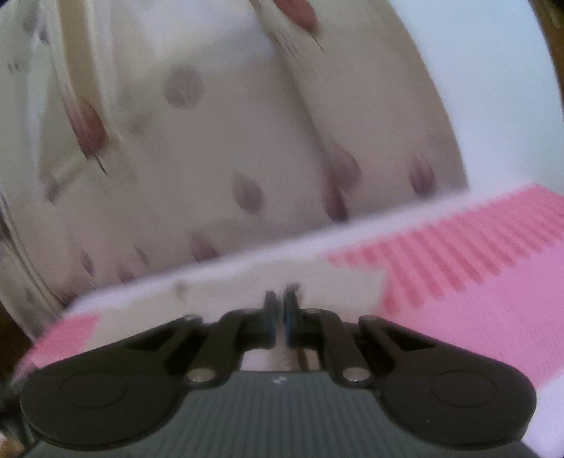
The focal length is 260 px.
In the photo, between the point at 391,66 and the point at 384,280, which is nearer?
the point at 384,280

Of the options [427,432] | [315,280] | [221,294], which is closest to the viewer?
[427,432]

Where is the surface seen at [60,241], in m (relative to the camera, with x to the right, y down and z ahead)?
(-0.604, 0.021, 0.523)

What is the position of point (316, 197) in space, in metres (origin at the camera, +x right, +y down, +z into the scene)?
(0.059, -0.063, 0.444)

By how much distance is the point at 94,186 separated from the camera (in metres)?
0.465

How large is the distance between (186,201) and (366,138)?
1.099ft

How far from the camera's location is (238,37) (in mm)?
333

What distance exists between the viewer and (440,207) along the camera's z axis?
1.249ft

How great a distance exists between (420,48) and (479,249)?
0.343 meters

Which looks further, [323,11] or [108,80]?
[108,80]

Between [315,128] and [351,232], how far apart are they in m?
0.177

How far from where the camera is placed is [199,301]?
36.7 cm

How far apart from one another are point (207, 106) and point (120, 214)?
28.7 cm

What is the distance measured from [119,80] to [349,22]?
415 mm

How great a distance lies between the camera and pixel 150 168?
1.434ft

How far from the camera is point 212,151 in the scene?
0.424m

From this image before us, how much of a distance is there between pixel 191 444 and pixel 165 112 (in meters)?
0.481

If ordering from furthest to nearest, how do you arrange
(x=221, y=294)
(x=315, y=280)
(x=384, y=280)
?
(x=221, y=294) → (x=315, y=280) → (x=384, y=280)

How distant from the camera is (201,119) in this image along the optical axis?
0.401 metres

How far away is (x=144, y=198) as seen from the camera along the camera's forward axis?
45.6 centimetres

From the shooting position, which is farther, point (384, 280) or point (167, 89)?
point (167, 89)

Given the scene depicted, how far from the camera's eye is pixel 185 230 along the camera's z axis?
48.9cm

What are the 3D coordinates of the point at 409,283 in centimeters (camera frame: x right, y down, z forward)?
(13.8, 5.3, 25.4)
